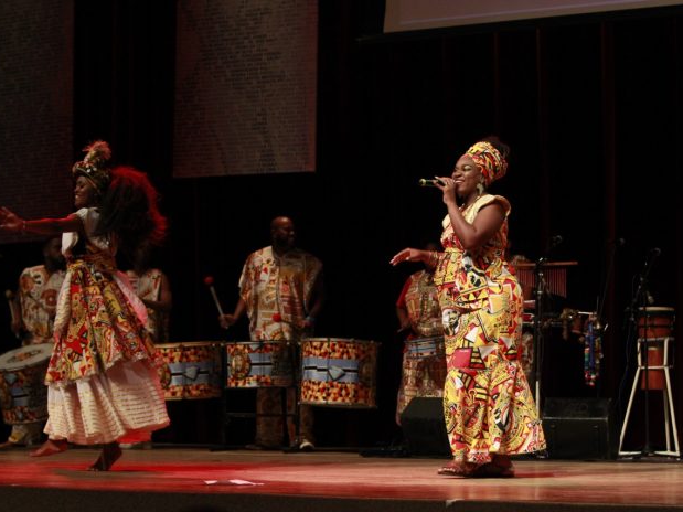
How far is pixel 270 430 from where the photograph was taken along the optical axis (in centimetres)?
1424

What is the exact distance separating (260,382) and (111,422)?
449 centimetres

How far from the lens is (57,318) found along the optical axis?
9.01m

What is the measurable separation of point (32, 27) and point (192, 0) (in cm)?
171

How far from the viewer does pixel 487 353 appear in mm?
8209

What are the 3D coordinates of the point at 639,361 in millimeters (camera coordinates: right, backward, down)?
(1776, -12597, 628)

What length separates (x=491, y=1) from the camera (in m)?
13.0

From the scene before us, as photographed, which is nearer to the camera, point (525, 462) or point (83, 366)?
point (83, 366)

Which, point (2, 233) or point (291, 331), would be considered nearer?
point (291, 331)

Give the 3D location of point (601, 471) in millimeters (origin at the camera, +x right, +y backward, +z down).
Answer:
(1196, -9702, 990)

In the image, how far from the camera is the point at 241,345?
44.0 feet

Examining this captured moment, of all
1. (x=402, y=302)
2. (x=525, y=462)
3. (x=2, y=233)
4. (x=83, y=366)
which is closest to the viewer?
(x=83, y=366)

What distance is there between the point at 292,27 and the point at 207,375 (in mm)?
2998

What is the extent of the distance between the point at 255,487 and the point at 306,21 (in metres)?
8.67

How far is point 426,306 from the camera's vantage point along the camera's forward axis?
1348 cm

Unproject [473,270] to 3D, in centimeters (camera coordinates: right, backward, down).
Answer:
(52, -836, 6)

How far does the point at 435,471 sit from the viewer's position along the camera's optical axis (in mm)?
9413

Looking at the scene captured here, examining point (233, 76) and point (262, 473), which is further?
point (233, 76)

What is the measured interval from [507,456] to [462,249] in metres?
0.85

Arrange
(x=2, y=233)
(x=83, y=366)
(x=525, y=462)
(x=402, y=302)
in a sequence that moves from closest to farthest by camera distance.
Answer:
(x=83, y=366), (x=525, y=462), (x=402, y=302), (x=2, y=233)

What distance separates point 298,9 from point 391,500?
9710 millimetres

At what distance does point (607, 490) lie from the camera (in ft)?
23.4

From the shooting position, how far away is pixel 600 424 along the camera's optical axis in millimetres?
11919
